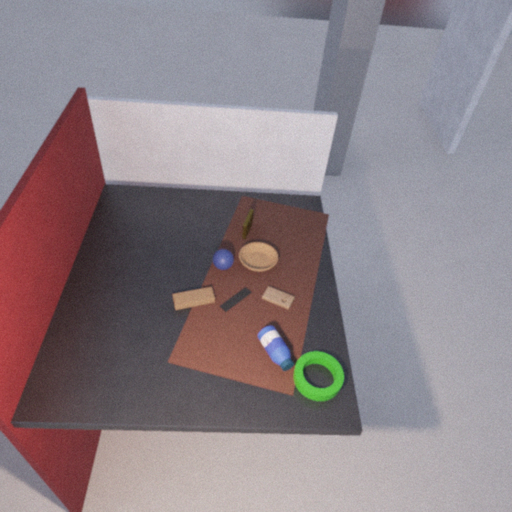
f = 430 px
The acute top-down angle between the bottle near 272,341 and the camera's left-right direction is 62°.
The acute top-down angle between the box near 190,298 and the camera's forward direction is 68°.
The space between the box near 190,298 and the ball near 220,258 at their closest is 2.6 inches.
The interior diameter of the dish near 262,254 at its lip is 4.0 inches.
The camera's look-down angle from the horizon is 46°.
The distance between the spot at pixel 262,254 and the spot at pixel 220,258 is 5.7 inches.
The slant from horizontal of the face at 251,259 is 1°.
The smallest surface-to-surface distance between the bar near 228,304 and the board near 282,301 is 1.3 inches.
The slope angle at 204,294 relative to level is 2°.
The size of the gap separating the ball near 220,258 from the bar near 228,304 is 2.8 inches.
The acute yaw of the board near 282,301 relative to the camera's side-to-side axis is 25°.
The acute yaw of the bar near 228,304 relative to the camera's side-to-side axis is 46°.
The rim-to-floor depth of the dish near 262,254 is 0.7 inches.
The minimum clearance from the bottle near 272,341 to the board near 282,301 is 3.5 inches.
